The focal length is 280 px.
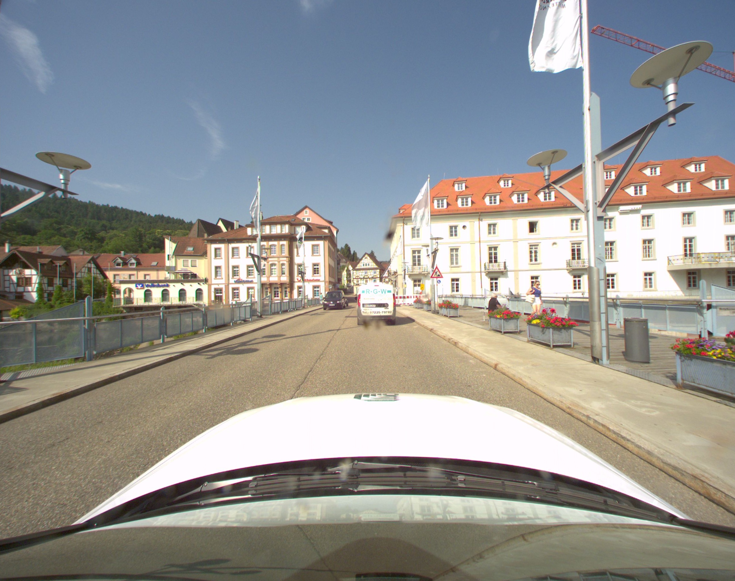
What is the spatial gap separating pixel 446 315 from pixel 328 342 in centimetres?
878

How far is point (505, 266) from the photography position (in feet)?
104

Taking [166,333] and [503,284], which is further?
[503,284]

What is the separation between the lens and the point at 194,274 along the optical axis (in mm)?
55654

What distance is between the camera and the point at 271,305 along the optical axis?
1861cm

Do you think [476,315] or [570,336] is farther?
[476,315]

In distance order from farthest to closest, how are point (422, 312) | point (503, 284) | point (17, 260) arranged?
point (17, 260)
point (503, 284)
point (422, 312)

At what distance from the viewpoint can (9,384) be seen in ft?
15.1

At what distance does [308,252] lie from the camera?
43.5 meters

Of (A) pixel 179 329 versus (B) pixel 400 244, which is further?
(B) pixel 400 244

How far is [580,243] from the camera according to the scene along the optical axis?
3118 centimetres

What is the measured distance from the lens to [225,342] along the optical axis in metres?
8.72

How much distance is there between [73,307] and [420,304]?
763 inches

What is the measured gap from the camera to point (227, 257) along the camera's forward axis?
43.8 m

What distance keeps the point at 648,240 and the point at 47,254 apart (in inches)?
3769

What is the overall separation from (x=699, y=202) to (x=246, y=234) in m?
57.0

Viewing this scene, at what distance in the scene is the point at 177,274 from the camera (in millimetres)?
54416

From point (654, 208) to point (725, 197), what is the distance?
6124mm

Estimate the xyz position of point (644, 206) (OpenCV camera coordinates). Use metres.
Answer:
(29.92, -8.96, 30.27)

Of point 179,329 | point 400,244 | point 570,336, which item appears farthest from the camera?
point 400,244

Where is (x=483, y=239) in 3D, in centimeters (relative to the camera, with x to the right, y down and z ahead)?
(1313, -570, 3246)

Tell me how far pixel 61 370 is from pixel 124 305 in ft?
154

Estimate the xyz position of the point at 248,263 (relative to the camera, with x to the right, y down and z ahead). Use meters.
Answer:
(-19.81, -3.99, 43.78)
